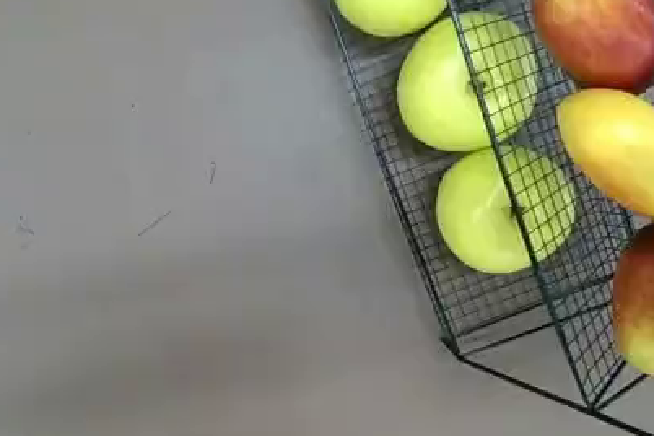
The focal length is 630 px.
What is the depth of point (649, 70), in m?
0.386
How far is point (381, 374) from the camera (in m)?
0.625
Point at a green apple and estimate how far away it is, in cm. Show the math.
Pixel: (440, 108)
Opposite edges: (399, 81), (536, 81)
Apparent size = 536 - 399 = 137 px
Real size ~ 10.5 cm
Distance = focal length * real size / apparent size = 630 * 10.5 / 137 = 48.3 cm
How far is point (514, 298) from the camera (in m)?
0.603
